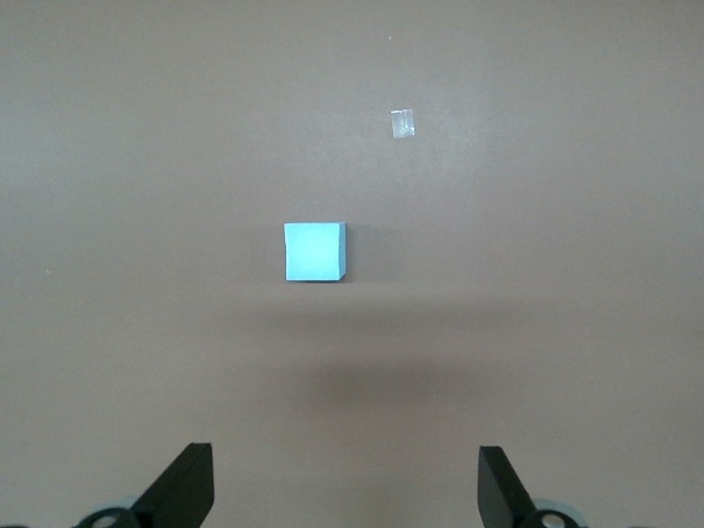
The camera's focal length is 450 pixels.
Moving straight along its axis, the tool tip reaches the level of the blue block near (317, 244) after 33.4 cm.
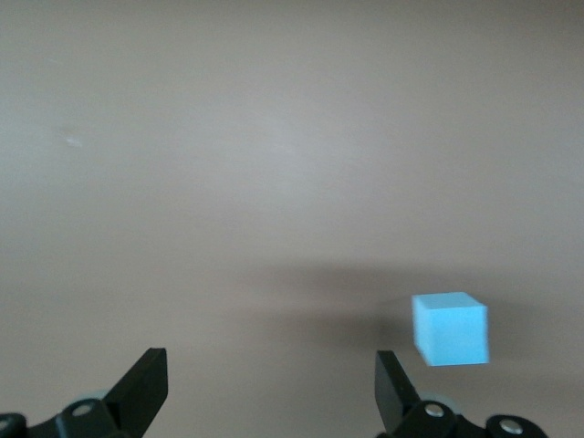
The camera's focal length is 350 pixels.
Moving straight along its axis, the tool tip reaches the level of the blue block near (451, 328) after 19.8 cm.
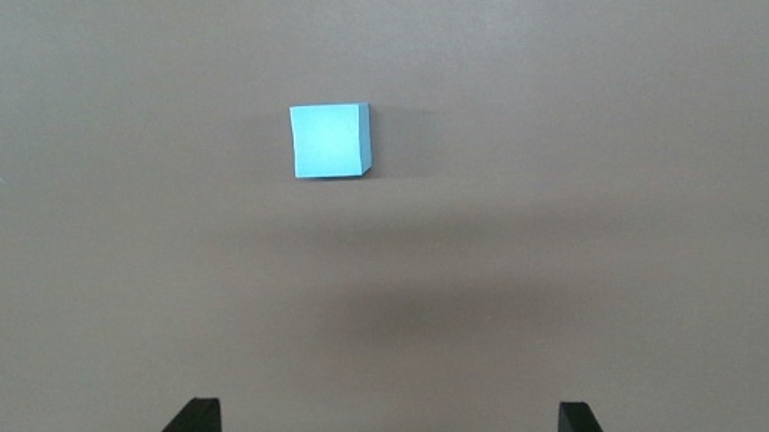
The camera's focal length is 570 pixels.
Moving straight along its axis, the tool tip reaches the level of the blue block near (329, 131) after 34.2 cm.
